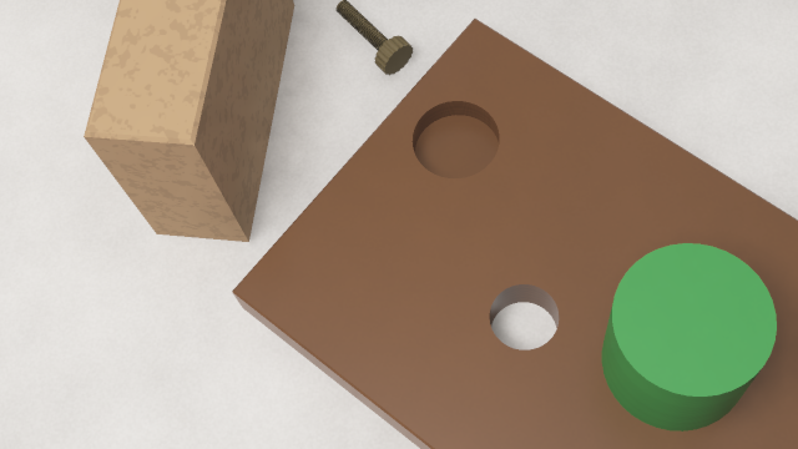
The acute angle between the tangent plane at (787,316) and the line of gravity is 90°.
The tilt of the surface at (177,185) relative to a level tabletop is 90°.
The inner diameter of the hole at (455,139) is 2.0 centimeters.
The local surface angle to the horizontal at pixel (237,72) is 90°.
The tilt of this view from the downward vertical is 24°.
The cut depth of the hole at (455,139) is 0.7 centimeters.
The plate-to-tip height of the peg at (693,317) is 2.8 centimeters.
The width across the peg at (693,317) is 3.1 centimeters.
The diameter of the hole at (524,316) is 1.5 centimeters.
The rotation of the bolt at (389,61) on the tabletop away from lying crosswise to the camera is 49°.
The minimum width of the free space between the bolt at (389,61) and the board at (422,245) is 1.0 centimeters.
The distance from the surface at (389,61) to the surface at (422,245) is 5.2 centimeters.
